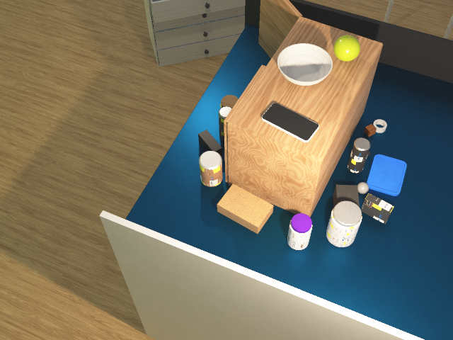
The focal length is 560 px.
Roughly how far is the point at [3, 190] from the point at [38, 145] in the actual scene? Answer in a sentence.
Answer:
A straight line from the point at [3, 190] to the point at [38, 145] would be 33 cm long.
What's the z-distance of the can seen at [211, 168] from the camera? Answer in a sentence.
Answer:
The camera depth at the can seen at [211, 168] is 177 cm.
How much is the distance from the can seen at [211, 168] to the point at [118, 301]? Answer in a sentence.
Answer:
The can seen at [211, 168] and the point at [118, 301] sit about 114 cm from each other.
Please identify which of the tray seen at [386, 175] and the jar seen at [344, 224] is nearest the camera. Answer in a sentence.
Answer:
Comparing how far the tray seen at [386, 175] and the jar seen at [344, 224] are from the camera, the nearer is the jar.
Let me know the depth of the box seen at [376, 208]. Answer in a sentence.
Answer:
The distance from the camera to the box seen at [376, 208] is 174 cm.
